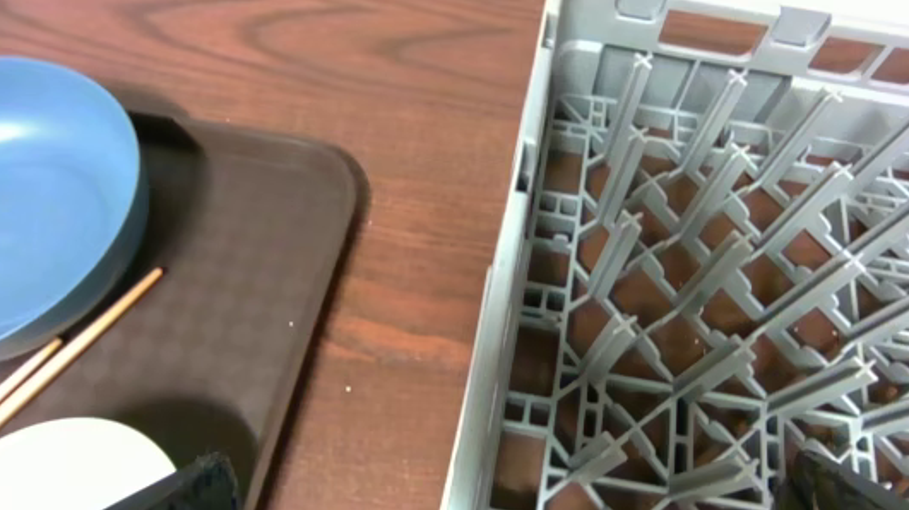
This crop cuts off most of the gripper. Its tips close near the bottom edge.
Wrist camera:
For this image, determine the depth of the chopstick seen at <28, 389>. ~30 cm
What's the lateral misalignment of the chopstick seen at <28, 389> relative to the jaws? 26 cm left
